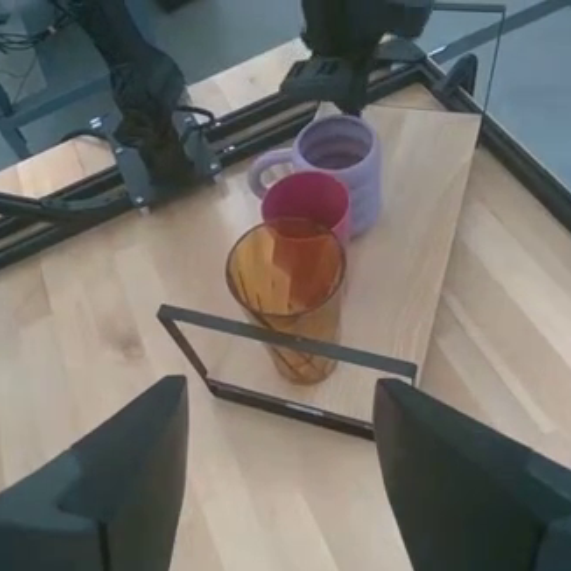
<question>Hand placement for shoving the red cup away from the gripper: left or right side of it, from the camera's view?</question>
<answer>Left.</answer>
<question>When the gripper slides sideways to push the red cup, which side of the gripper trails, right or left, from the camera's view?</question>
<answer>Left.</answer>
